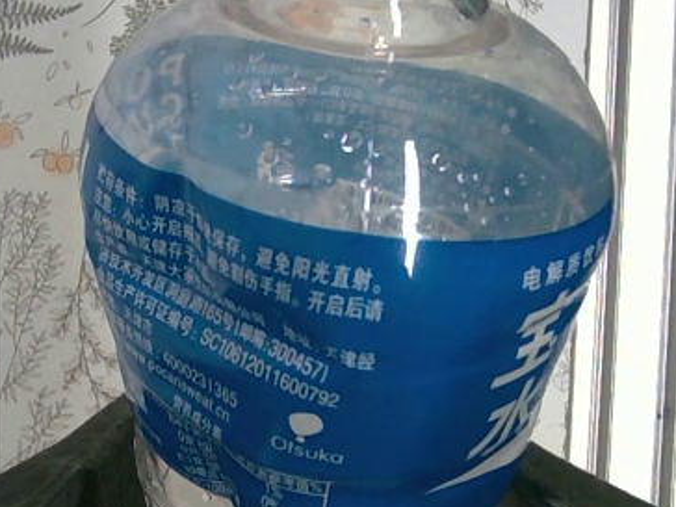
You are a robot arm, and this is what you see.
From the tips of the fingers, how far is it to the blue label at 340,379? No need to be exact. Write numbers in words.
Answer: eighty millimetres
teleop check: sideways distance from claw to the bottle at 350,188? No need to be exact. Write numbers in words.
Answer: four millimetres to the right
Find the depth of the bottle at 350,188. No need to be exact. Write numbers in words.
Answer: sixty-six millimetres
